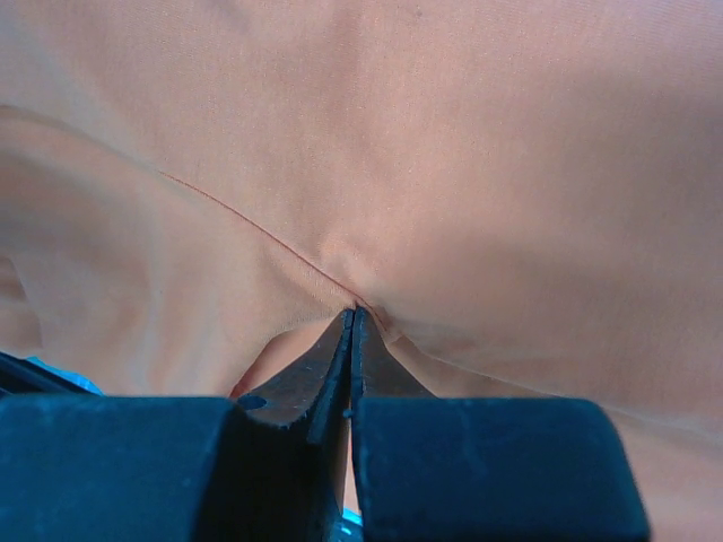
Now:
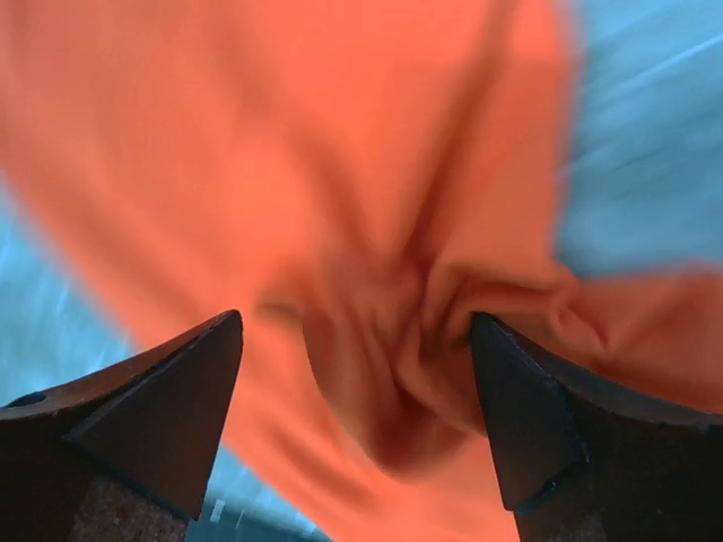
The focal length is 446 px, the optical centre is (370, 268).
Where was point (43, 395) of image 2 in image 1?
on the gripper
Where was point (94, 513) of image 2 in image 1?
on the gripper
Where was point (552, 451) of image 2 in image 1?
on the gripper
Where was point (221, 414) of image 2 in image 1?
on the gripper
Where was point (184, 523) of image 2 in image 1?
on the gripper
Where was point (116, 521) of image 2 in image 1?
on the gripper
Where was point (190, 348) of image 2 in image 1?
on the gripper
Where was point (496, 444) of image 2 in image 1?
on the gripper
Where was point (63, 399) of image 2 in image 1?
on the gripper
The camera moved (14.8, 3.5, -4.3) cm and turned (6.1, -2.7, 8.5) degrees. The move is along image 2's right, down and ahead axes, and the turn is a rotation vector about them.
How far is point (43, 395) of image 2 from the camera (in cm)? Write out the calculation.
Match in image 1: it moves with the camera, so can't triangulate
Depth ≈ 7.9 cm
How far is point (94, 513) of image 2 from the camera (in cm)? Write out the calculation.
Match in image 1: it moves with the camera, so can't triangulate
Depth ≈ 7.3 cm
